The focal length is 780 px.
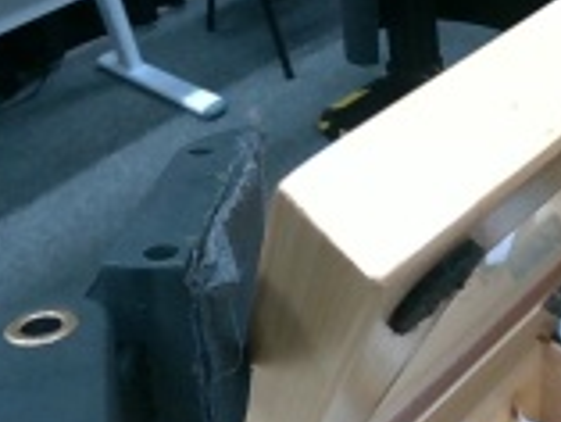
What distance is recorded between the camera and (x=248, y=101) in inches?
76.32

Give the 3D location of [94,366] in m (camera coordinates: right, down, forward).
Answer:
(-0.016, 0.013, 0.069)

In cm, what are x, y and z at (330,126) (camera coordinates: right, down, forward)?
(11.6, -18.5, 171.7)

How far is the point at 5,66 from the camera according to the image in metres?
2.24

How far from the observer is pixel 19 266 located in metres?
1.63

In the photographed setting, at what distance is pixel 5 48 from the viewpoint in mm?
2221

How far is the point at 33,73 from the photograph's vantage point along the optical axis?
2.27 m

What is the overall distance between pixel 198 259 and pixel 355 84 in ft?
6.11

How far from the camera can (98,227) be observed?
1.68m

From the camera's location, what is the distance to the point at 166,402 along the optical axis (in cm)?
8.2

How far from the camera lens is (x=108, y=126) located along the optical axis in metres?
2.00

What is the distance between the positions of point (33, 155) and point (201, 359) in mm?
1965

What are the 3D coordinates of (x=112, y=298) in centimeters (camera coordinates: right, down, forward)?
(-1.6, 0.9, 8.0)

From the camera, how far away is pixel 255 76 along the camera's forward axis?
2.03 metres
